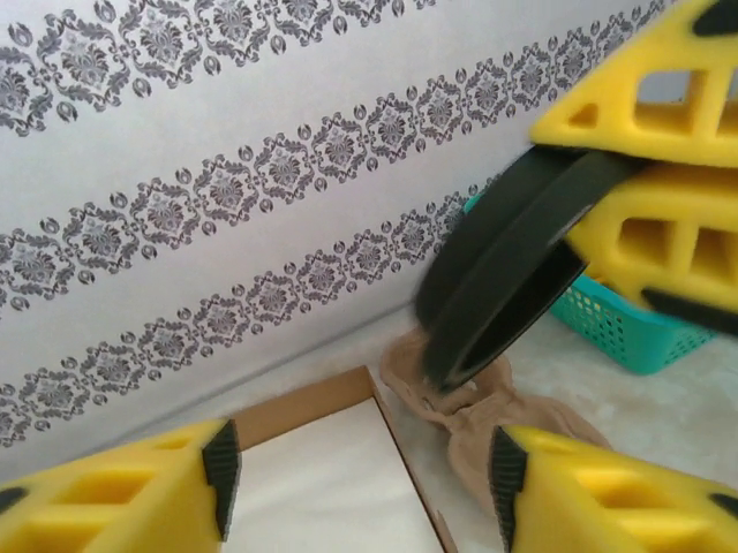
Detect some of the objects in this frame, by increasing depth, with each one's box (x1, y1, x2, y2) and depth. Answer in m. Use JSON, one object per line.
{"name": "brown cloth", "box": [381, 329, 610, 516], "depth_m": 0.359}
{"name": "cardboard box", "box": [232, 366, 458, 553], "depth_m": 0.411}

